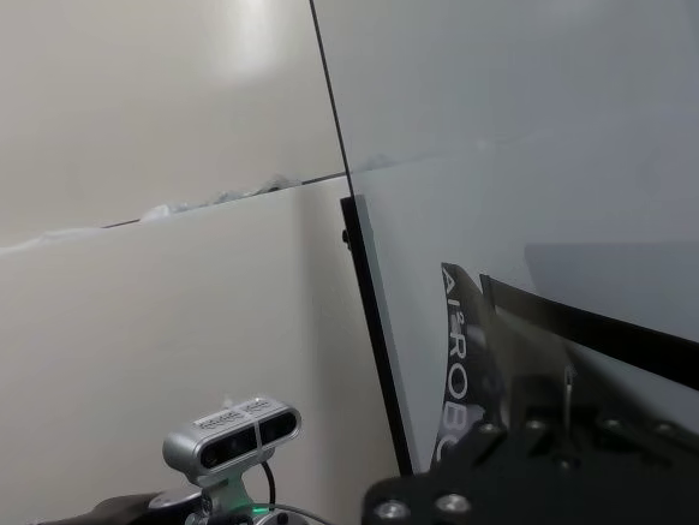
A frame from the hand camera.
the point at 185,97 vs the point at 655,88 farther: The point at 185,97
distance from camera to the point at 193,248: 1.113 m
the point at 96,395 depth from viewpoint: 1.099 m
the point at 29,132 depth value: 1.158 m
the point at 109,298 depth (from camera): 1.100 m
